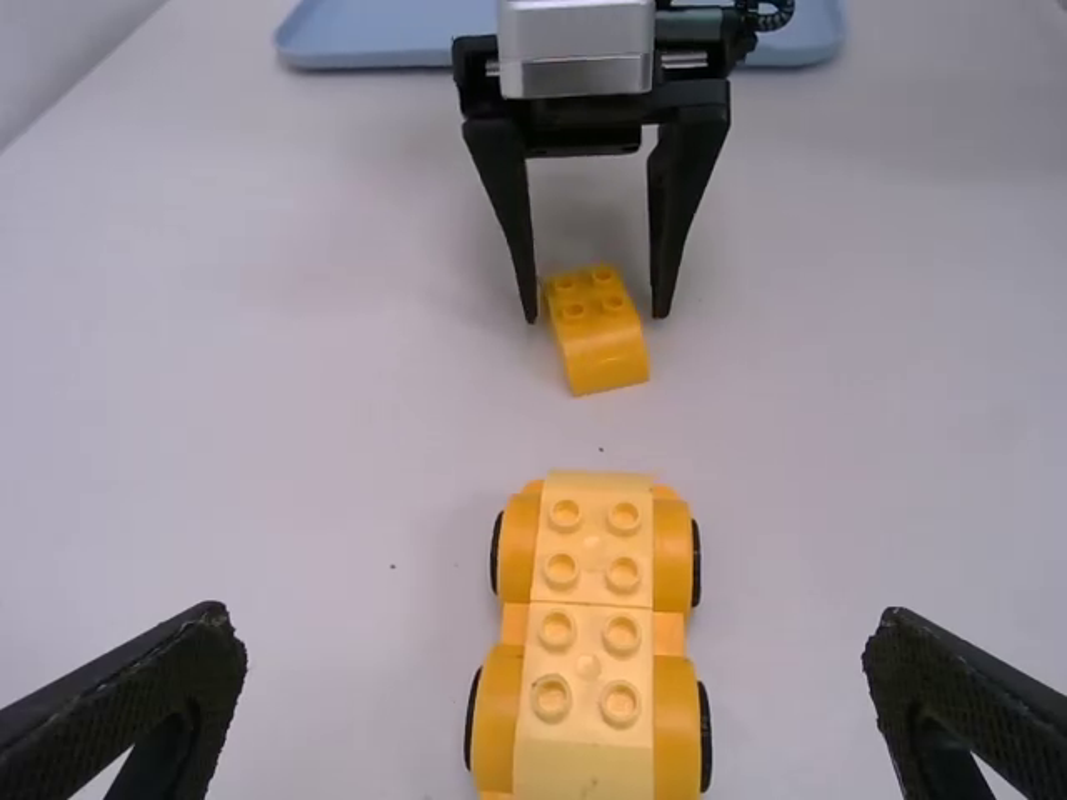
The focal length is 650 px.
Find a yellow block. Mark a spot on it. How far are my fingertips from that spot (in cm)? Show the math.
Where the fingertips would meet: pixel (551, 642), depth ≈ 9.5 cm
Yellow block: pixel (594, 317), depth ≈ 25.4 cm
Forward = object depth - fingertip depth = 25.4 - 9.5 = 15.9 cm
Right of the fingertips ≈ 1.8 cm
Down from the fingertips ≈ -6.9 cm
Distance = √(forward² + right² + down²) = √(15.9² + 1.8² + (-6.9)²) = 17.4 cm
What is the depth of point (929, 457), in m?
0.230
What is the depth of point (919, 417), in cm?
24.0
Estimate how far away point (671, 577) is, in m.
0.177
